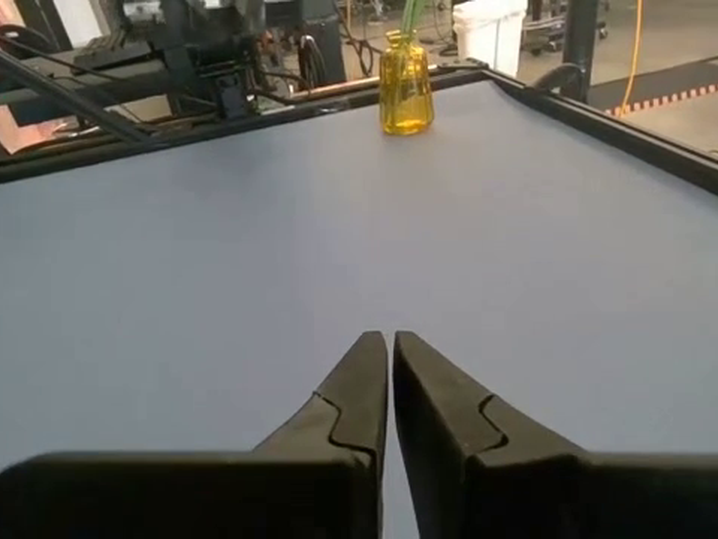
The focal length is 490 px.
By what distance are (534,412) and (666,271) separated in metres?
0.150

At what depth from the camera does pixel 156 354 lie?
11.94 inches

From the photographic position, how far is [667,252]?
0.327 meters

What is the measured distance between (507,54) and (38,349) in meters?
3.527

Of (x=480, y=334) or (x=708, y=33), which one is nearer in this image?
(x=480, y=334)

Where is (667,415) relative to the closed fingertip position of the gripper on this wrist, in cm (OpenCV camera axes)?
(13.4, 4.8, 11.4)

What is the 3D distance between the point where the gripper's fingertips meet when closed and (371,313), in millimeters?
202

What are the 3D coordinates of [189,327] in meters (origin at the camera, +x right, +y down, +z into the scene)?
(-0.115, 0.039, 0.323)

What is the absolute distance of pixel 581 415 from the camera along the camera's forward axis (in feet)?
0.750

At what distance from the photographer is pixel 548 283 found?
1.034ft

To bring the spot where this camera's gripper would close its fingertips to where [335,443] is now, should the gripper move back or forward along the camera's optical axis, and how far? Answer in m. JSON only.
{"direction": "back", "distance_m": 0.050}

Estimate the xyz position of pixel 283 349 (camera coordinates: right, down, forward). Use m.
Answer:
(-0.046, 0.049, 0.292)

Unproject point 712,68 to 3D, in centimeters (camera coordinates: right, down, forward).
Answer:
(227.7, -129.7, 316.0)

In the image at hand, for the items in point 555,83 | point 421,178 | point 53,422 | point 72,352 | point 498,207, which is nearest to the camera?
point 53,422

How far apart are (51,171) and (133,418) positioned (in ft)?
1.754

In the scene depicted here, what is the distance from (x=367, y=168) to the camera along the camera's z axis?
1.692 ft

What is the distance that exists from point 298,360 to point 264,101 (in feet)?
1.741

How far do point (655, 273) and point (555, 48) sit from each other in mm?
4341

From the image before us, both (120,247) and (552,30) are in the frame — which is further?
(552,30)

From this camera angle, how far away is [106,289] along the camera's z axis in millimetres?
379

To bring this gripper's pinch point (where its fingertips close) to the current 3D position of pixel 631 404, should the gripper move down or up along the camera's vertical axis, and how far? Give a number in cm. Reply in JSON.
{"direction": "down", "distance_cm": 4.5}

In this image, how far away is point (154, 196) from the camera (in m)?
0.529

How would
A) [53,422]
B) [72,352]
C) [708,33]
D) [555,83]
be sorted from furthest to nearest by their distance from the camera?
[708,33], [555,83], [72,352], [53,422]

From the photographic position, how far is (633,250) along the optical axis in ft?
1.092

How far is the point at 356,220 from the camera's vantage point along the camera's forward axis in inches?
16.62

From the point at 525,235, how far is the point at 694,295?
11.5 cm

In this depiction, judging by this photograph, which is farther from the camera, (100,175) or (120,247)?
(100,175)
